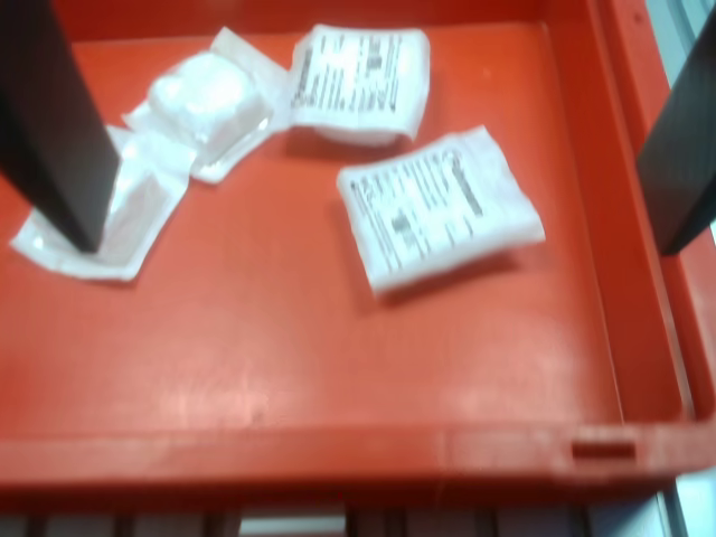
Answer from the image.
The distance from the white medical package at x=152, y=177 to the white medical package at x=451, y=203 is 15.7 cm.
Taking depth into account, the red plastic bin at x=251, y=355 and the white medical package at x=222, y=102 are 14.0 cm apart.
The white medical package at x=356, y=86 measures 7.8 cm across.
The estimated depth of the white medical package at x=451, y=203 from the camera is 33.5 cm.
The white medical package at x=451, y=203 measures 8.4 cm across.
